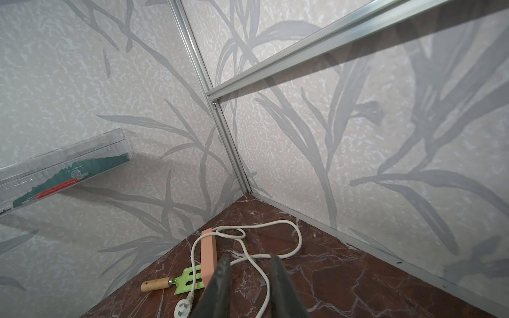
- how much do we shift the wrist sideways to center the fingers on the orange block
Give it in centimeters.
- left 10.2 cm
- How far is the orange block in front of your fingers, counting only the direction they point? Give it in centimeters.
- 24.5 cm
